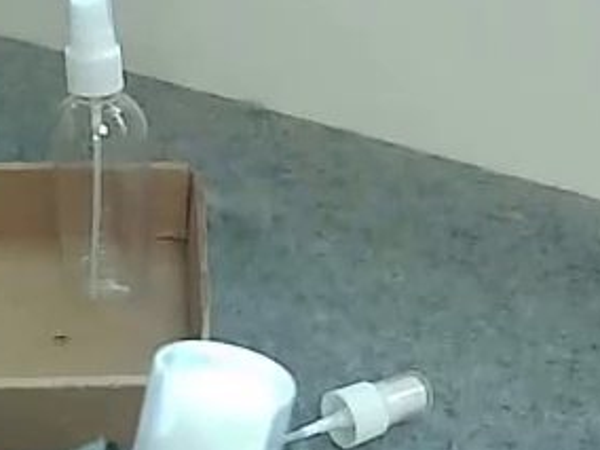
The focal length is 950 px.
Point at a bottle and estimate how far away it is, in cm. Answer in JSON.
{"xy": [100, 142], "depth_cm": 38.8}
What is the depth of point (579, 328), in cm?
42.6
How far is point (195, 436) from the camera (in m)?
0.118
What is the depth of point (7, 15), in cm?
65.2
